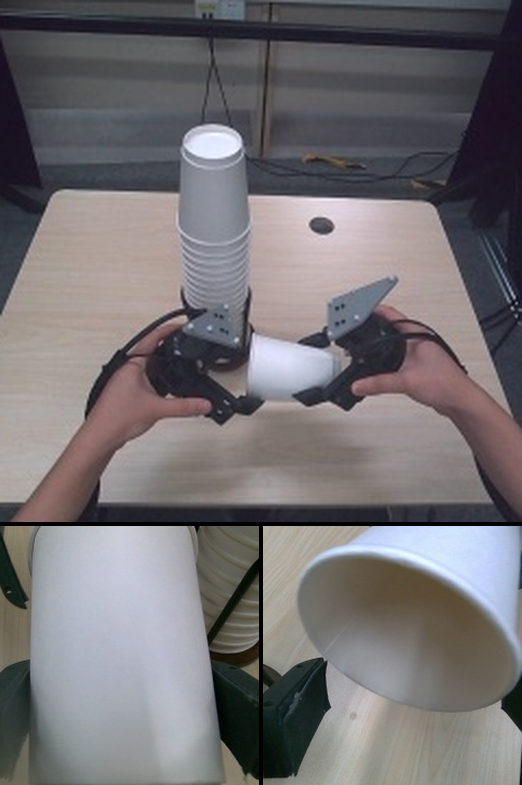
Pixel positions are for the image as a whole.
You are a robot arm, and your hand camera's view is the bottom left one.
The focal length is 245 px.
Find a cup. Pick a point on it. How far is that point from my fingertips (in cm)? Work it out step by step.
Where the fingertips would meet: at (115, 674), depth ≈ 11.2 cm
Cup: at (122, 661), depth ≈ 7.1 cm
Forward = object depth - fingertip depth = 7.1 - 11.2 = -4.1 cm
Right of the fingertips ≈ -0.1 cm
Down from the fingertips ≈ -0.6 cm
Straight-line distance = √(forward² + right² + down²) = √((-4.1)² + (-0.1)² + (-0.6)²) = 4.1 cm
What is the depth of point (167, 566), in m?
0.081
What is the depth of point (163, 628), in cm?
7.5
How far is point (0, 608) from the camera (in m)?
0.295
